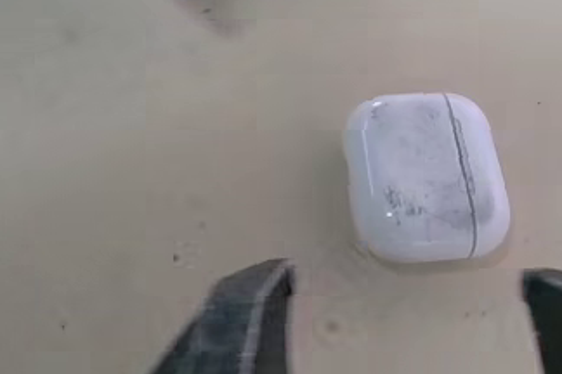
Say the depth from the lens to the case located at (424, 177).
The camera is 19.4 centimeters from the case located at (424, 177).
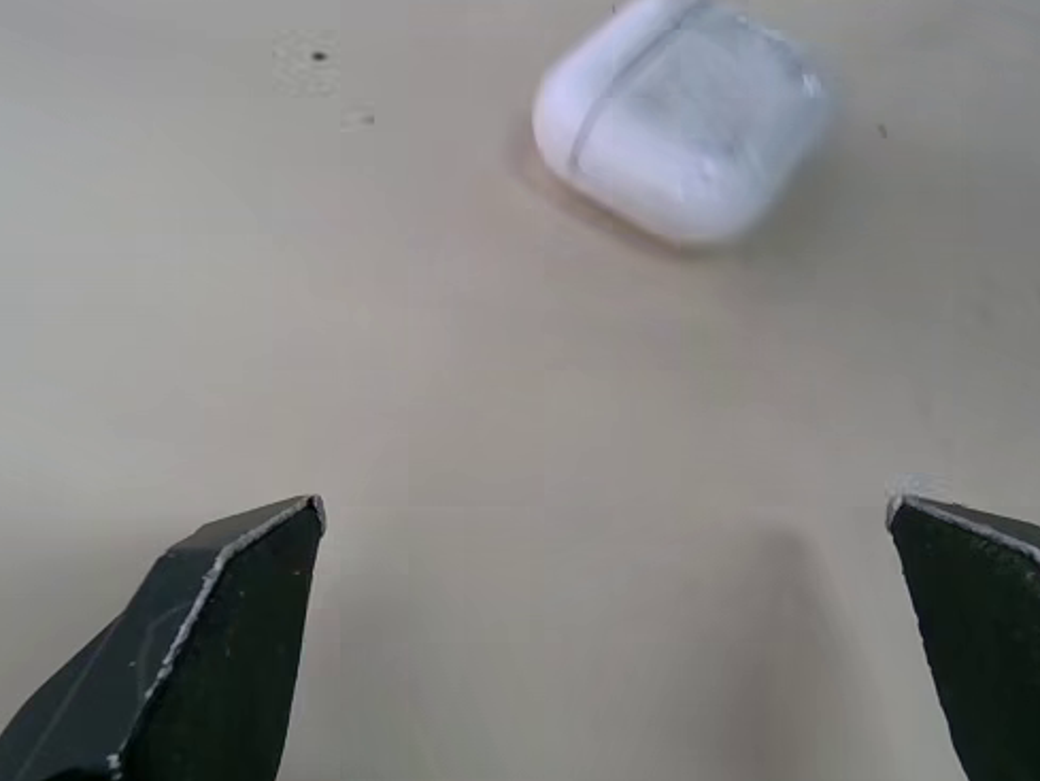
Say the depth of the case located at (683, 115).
The camera is 14.0 centimeters from the case located at (683, 115).
